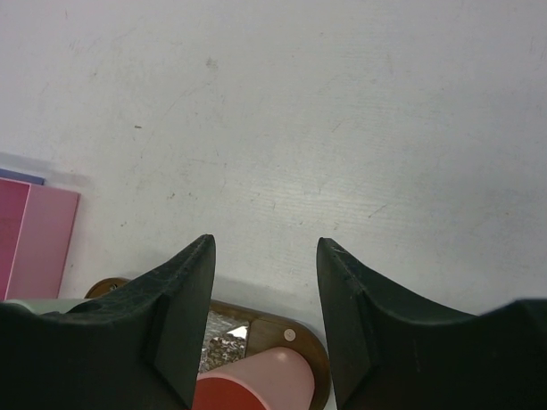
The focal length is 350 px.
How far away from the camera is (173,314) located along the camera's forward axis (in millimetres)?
85

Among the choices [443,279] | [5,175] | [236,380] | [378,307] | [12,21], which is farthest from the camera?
[12,21]

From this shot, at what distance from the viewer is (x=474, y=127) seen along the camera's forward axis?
1.082 ft

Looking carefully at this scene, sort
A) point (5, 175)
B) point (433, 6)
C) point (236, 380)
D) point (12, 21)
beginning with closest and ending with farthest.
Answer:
point (236, 380)
point (433, 6)
point (5, 175)
point (12, 21)

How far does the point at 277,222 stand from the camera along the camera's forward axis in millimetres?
383

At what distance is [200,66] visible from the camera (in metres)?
0.445

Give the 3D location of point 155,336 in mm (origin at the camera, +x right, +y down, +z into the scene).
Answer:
(-25, 27, 73)

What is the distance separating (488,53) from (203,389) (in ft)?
1.278

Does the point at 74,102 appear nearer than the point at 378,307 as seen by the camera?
No

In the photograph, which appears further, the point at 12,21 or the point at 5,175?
the point at 12,21

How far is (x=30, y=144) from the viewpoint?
533 mm

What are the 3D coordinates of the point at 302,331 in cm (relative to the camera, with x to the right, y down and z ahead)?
(2.7, 11.9, 33.2)

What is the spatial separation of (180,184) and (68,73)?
0.920 ft

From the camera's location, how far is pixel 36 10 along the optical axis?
0.571 m

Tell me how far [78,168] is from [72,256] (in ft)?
0.403

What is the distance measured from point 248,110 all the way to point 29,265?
1.087 ft

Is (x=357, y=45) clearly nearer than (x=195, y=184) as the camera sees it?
Yes

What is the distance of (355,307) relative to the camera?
3.24 inches

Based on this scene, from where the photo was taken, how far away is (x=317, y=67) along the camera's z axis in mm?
391

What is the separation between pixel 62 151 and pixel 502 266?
22.28 inches

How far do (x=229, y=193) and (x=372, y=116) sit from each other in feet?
0.584

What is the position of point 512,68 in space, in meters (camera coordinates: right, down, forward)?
(0.224, -0.128, 0.325)

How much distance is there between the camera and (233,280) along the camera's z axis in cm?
39.2
